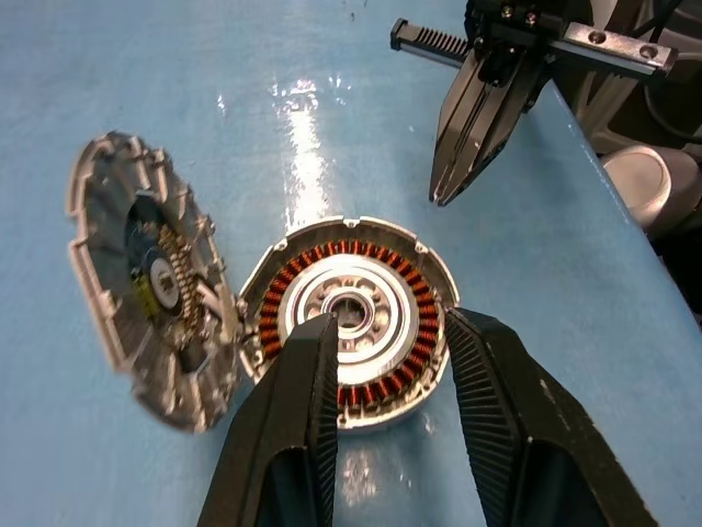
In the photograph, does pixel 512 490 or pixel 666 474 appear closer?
pixel 512 490

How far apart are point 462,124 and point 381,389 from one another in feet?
0.36

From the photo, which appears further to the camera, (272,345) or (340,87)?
(340,87)

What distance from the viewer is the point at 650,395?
193mm

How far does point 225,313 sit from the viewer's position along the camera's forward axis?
0.527 ft

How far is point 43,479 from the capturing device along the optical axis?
17.2 centimetres

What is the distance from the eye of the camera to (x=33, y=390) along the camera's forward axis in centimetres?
18.6

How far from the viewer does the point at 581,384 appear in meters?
0.20

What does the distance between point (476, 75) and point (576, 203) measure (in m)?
0.11

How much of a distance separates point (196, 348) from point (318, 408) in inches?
3.38

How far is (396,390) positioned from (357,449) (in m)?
0.04

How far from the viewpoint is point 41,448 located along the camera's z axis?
0.579 feet

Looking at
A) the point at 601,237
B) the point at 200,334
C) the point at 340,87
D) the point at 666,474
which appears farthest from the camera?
the point at 340,87

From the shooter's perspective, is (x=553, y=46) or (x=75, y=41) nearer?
(x=553, y=46)

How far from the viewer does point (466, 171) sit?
0.17 metres

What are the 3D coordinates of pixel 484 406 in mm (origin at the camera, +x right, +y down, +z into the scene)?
(23, 24, 75)

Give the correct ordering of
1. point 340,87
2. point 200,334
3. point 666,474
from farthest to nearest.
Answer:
point 340,87 > point 666,474 > point 200,334

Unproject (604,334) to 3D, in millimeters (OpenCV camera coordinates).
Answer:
(121, 31, 206)

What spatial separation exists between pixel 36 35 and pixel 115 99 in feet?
0.30

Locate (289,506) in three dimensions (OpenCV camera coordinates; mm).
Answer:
(-10, 36, 64)

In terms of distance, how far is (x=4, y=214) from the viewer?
0.23 metres

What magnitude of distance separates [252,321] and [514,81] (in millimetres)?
145

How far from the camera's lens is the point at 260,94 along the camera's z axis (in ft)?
0.89
